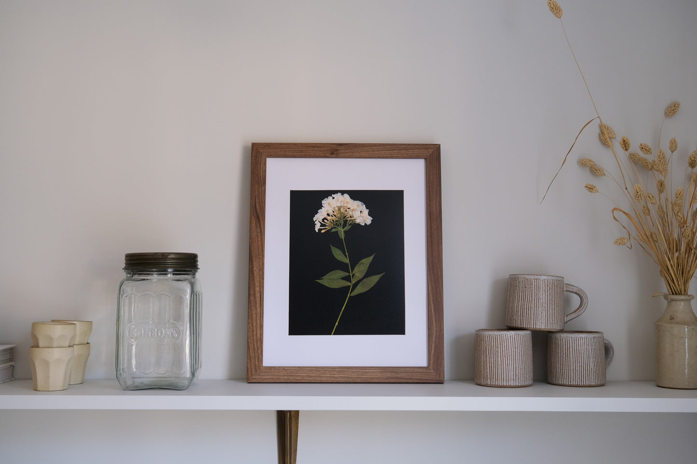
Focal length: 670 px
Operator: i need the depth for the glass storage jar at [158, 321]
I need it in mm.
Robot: I'd say 1052 mm.
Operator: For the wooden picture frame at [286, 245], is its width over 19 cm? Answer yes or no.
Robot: yes
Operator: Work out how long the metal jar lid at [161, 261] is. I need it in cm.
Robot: 11.0 cm.
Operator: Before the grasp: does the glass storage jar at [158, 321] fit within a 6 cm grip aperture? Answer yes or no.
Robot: no
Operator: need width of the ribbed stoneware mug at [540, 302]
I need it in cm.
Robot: About 8.7 cm across.
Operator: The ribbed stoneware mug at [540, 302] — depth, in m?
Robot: Roughly 1.052 m.
